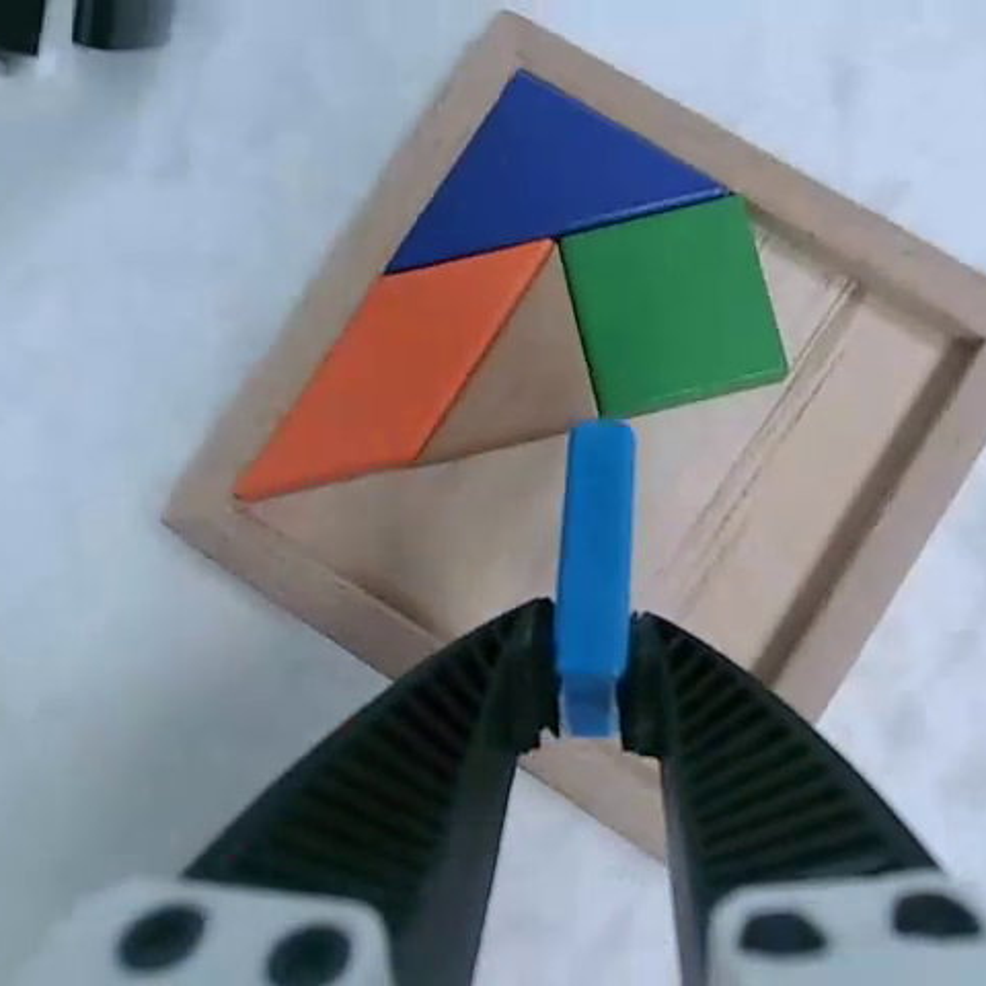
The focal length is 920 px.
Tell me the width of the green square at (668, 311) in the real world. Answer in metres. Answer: It measures about 0.037 m.
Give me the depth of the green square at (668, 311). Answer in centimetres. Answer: The green square at (668, 311) sits about 18.0 cm away.
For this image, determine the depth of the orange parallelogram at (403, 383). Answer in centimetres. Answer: Approximately 18.2 cm.
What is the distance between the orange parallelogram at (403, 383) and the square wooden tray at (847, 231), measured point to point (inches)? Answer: About 3.7 in apart.
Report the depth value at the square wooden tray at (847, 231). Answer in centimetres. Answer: I'd say 18.4 cm.
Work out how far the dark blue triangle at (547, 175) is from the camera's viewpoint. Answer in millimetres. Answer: It's 184 mm away.
